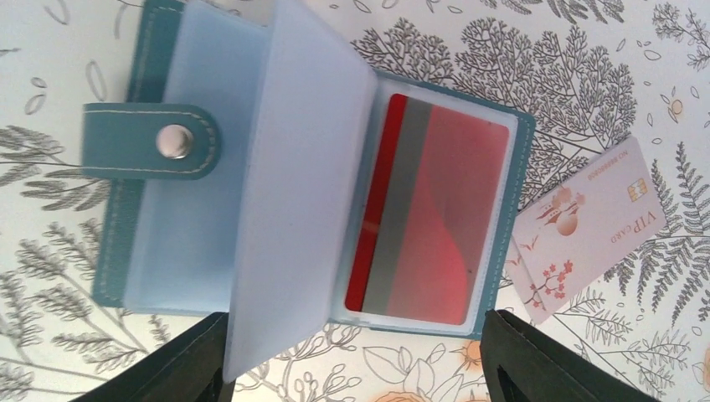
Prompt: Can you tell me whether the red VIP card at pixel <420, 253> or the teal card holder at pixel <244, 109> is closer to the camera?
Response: the teal card holder

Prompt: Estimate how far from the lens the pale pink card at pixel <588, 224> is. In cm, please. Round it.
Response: 18 cm

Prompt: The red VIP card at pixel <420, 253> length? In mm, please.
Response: 88 mm

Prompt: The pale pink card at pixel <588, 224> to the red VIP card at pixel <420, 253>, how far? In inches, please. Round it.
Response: 4 in

